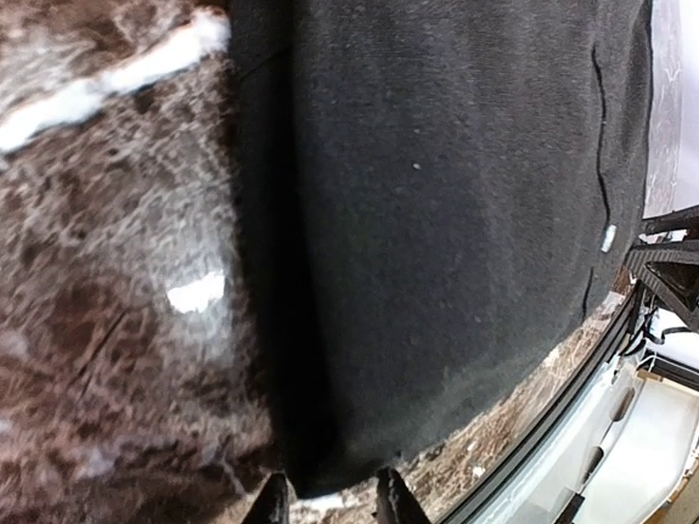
farther one between the spot at pixel 231,173 and the spot at pixel 587,440 = the spot at pixel 587,440
distance from camera to the spot at pixel 260,225 = 8 centimeters
proximity winner the spot at pixel 499,430 vs the spot at pixel 215,20 = the spot at pixel 215,20
the spot at pixel 78,348 depth estimate = 6 centimeters
distance from camera to the spot at pixel 665,299 = 23 centimeters
est. distance the spot at pixel 231,173 to the spot at pixel 499,430 = 19 centimeters
point-to-point distance the spot at pixel 260,225–the spot at pixel 215,20 = 4 centimeters
